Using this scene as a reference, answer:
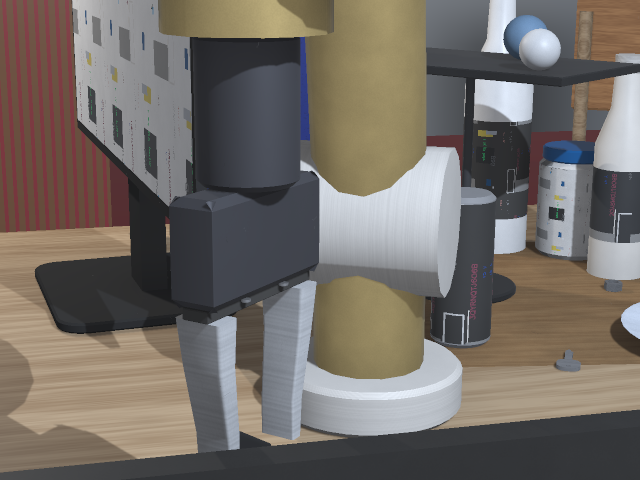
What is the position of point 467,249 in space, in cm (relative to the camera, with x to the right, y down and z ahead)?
(12.5, 0.8, 99.5)

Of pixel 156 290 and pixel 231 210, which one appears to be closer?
pixel 231 210

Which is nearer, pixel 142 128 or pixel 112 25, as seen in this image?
pixel 142 128

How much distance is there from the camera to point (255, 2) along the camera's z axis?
20.48 inches

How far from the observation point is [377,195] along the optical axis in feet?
2.665

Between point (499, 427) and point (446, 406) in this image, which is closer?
point (499, 427)

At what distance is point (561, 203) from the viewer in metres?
1.284

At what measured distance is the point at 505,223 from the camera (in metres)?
1.318

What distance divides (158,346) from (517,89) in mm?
511

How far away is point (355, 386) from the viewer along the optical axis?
0.840 meters

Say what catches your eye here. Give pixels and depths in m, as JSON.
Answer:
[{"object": "key", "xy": [568, 363], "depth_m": 0.977}, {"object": "ball", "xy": [539, 49], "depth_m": 1.019}]

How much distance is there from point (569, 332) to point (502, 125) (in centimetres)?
30.9

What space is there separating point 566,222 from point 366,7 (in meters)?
0.595

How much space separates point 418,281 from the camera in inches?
32.49

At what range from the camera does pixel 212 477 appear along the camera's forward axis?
1.764 feet

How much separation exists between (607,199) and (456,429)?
684 millimetres

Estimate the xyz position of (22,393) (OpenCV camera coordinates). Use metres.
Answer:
(-0.232, 0.120, 0.916)

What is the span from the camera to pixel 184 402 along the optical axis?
0.900 metres
